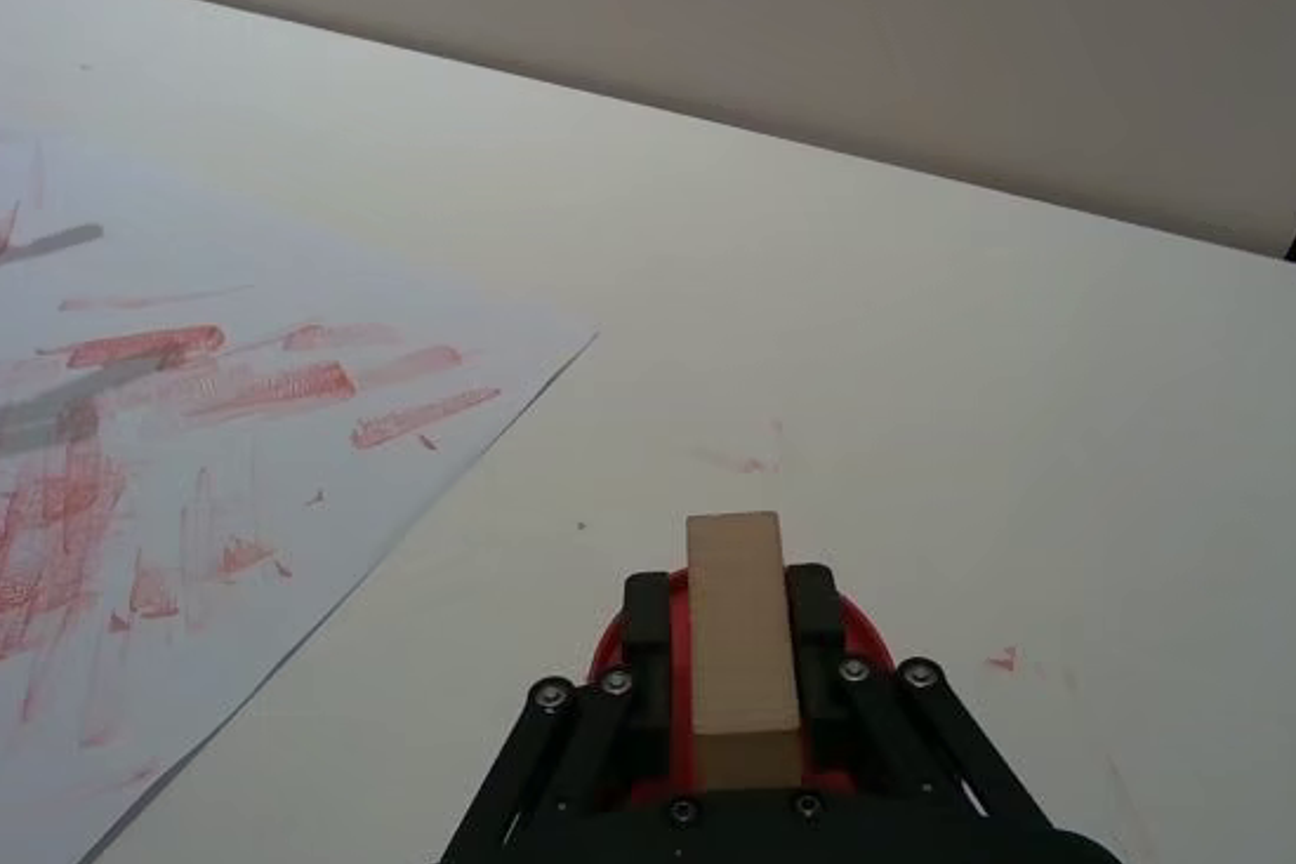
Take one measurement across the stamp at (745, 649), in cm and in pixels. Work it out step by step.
Actual size ≈ 1.6 cm
Edge pixels: (693, 653), (790, 647)
Size in pixels = √((790 - 693)² + (653 - 647)²) = 97 px
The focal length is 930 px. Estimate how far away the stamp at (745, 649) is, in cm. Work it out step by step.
Depth = focal length · actual size / size in pixels = 930 · 1.6 / 97 = 15.3 cm
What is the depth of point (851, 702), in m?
0.140
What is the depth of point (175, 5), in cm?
48.7
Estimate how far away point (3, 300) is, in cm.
29.9
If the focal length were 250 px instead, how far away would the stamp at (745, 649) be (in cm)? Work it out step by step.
Depth = focal length · actual size / size in pixels = 250 · 1.6 / 97 = 4.1 cm
